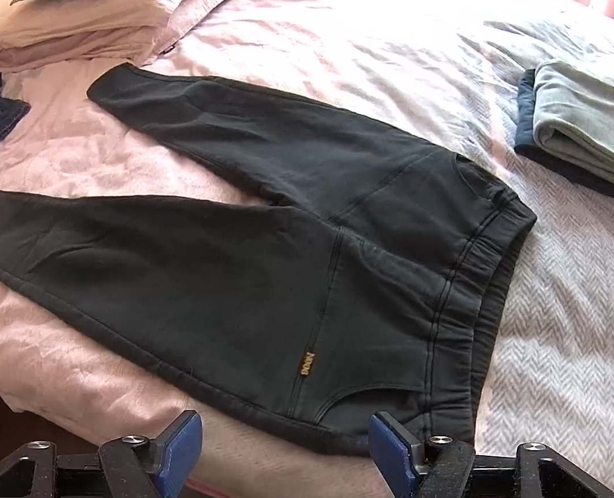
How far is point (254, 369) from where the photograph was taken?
39.9 centimetres

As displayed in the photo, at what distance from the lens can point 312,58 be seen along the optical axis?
0.81 m

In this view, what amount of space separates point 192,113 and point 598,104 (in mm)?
712

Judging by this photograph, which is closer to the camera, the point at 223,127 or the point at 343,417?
the point at 343,417

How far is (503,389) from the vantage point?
1.258 ft

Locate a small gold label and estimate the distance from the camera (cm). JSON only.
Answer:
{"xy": [304, 364], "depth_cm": 39.6}

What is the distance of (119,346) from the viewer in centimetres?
41.4

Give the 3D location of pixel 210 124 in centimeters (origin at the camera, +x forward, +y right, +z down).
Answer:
(67.6, -15.7, -21.1)

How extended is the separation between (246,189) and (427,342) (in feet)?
1.03

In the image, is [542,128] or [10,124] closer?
[542,128]

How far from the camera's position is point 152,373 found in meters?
0.40

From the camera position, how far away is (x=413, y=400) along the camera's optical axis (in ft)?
1.20

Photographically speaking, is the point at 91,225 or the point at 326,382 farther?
the point at 91,225

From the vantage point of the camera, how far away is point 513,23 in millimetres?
898

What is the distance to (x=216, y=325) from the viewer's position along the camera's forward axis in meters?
0.43

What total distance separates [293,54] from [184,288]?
0.59 meters

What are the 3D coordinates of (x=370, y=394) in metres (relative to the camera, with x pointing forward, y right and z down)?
(0.371, 0.059, 0.132)

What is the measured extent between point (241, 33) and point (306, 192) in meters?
0.60
